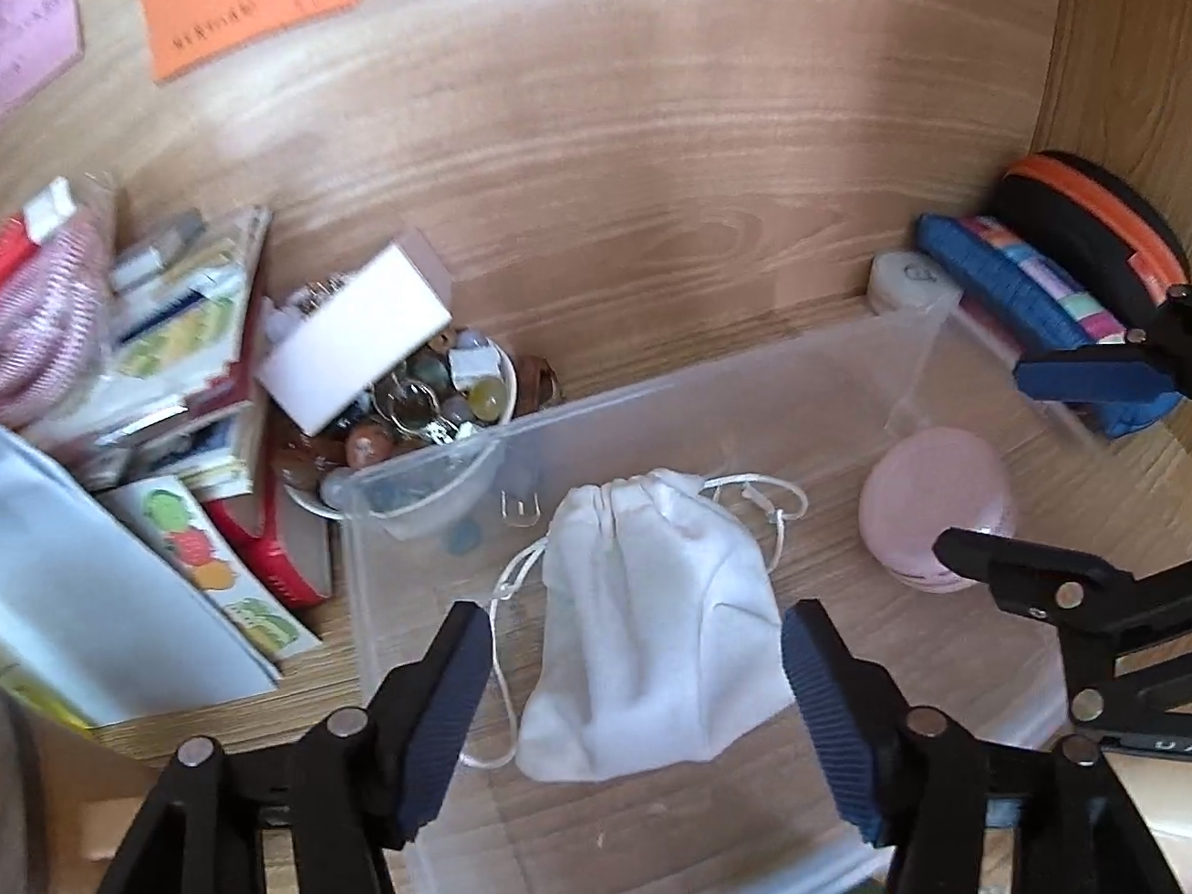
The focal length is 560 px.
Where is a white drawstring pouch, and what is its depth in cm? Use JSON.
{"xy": [658, 628], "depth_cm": 15.4}
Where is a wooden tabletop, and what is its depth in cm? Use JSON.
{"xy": [686, 181], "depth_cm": 25.4}
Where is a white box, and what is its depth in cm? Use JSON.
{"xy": [357, 336], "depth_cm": 17.1}
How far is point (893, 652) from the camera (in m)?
0.197
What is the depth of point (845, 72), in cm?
23.1
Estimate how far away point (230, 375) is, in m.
0.136
